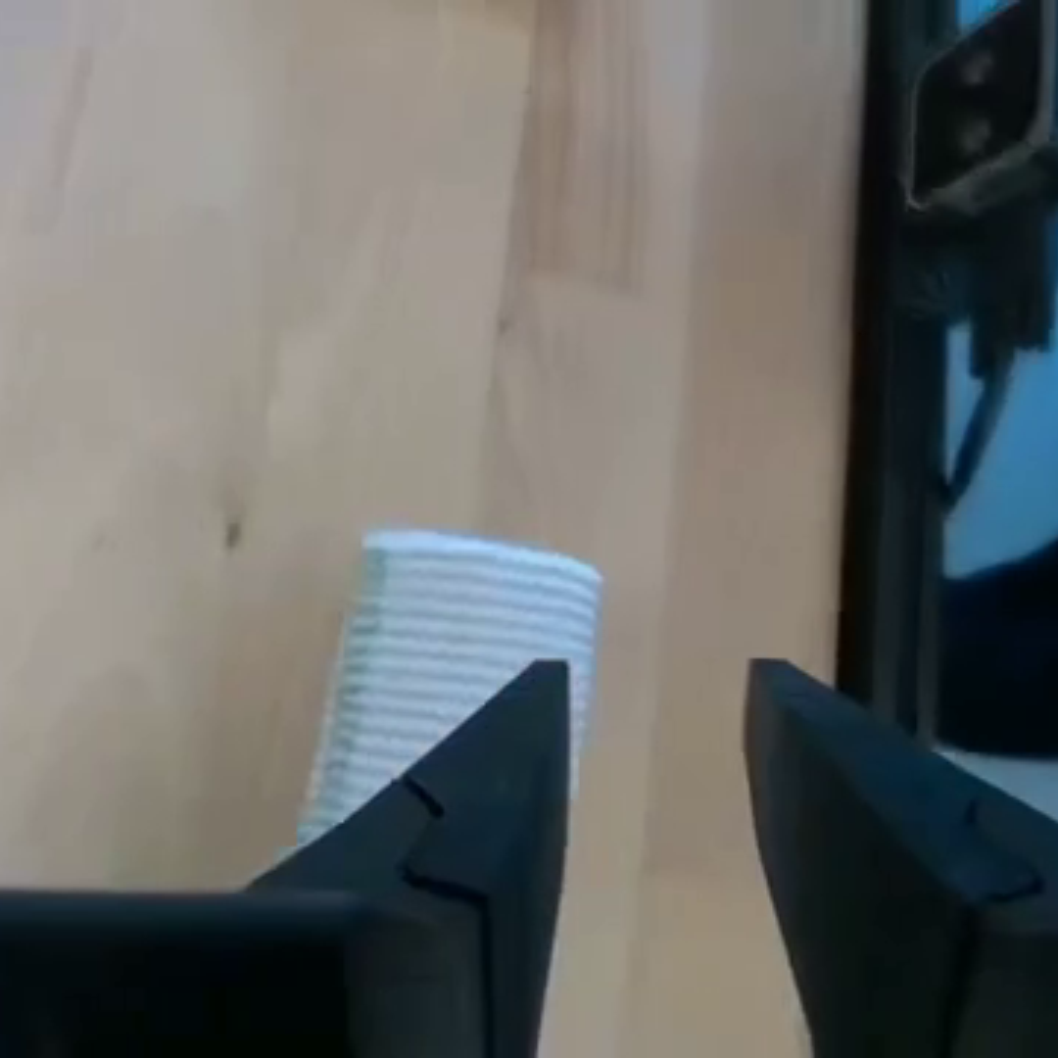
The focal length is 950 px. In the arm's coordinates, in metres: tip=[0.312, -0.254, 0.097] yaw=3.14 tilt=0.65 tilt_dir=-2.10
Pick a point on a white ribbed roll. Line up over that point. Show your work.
White ribbed roll: at (445, 662)
Where the gripper would land: (425, 716)
Gap right in the picture: about -0.005 m, after correcting for the viewing angle (in raw pixels, the point is right of the landing spot)
Gap up in the picture: about 0.008 m
Picture right, in the arm's axes = (cos(yaw), sin(yaw)) = (cos(3.14), sin(3.14)) = (-1.000, 0.002)
Picture up, in the arm's axes = (-sin(yaw), cos(yaw)) = (-0.002, -1.000)
Move = gap right * picture right + gap up * picture up = -0.005 * (-1.000, 0.002) + 0.008 * (-0.002, -1.000) = (0.005, -0.008) m
Target = tip + move = (0.312, -0.254) + (0.005, -0.008) = (0.317, -0.262) m
Length of the move = sqrt(0.005^2 + (-0.008)^2) = 0.009 m
Lined up to begin with (within 0.02 m)? 0.009 < 0.02, so yes
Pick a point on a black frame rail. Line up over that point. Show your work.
Black frame rail: at (903, 442)
Where the gripper would land: (425, 716)
Gap right in the picture: about 0.121 m
Gap up in the picture: about 0.069 m
Picture right, in the arm's axes = (cos(yaw), sin(yaw)) = (cos(3.14), sin(3.14)) = (-1.000, 0.002)
Picture up, in the arm's axes = (-sin(yaw), cos(yaw)) = (-0.002, -1.000)
Move = gap right * picture right + gap up * picture up = 0.121 * (-1.000, 0.002) + 0.069 * (-0.002, -1.000) = (-0.121, -0.069) m
Target = tip + move = (0.312, -0.254) + (-0.121, -0.069) = (0.191, -0.323) m
Length of the move = sqrt((-0.121)^2 + (-0.069)^2) = 0.139 m
Lined up to begin with (within 0.02 m)? 0.139 >= 0.02, so no
